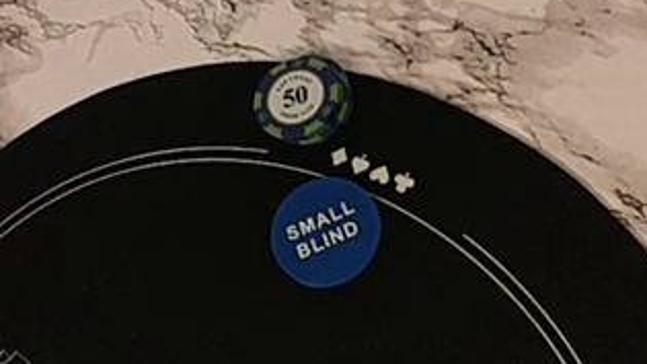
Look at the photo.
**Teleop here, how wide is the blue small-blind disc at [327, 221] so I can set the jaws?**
Just about 0.048 m.

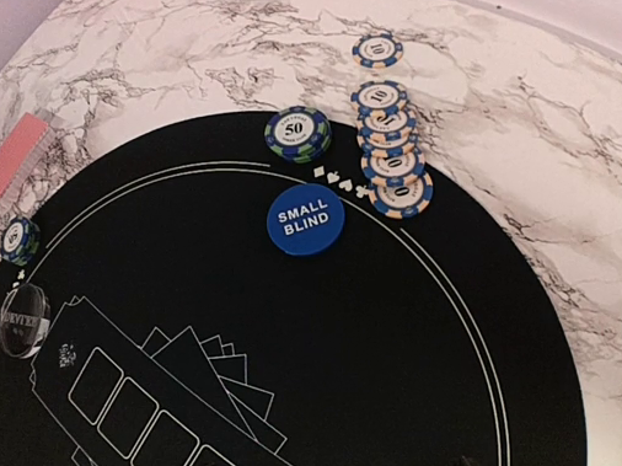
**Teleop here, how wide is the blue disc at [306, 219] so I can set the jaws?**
Just about 0.048 m.

